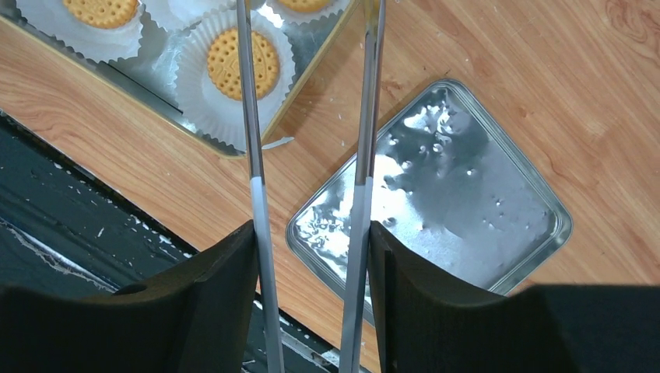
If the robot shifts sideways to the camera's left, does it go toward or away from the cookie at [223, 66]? Toward.
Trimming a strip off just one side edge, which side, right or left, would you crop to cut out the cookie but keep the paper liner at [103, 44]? Right.
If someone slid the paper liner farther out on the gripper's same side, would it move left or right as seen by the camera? Left.
